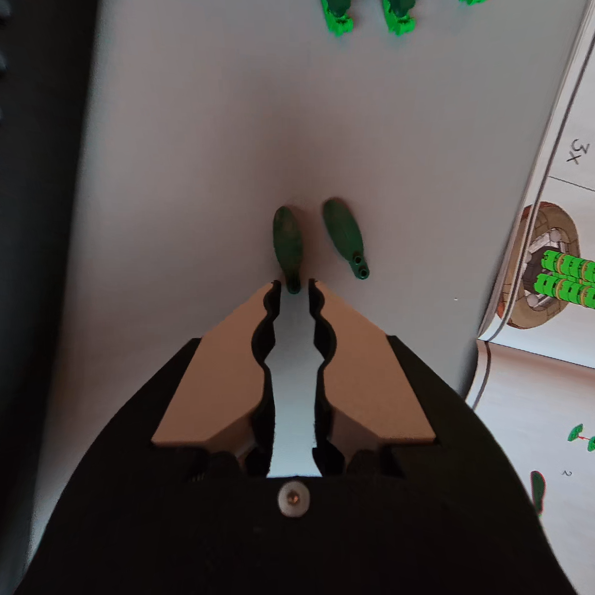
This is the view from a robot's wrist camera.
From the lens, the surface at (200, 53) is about 14.7 centimeters away.
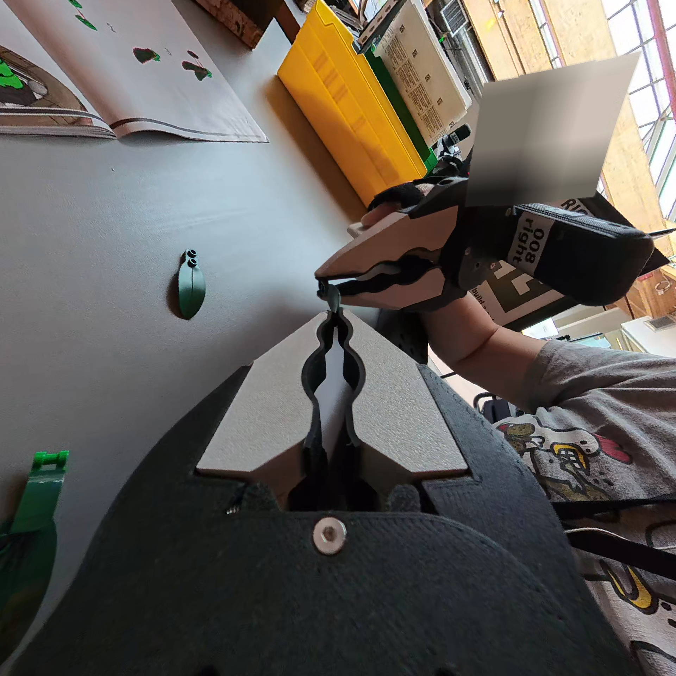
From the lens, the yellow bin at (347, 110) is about 43.2 centimeters away.
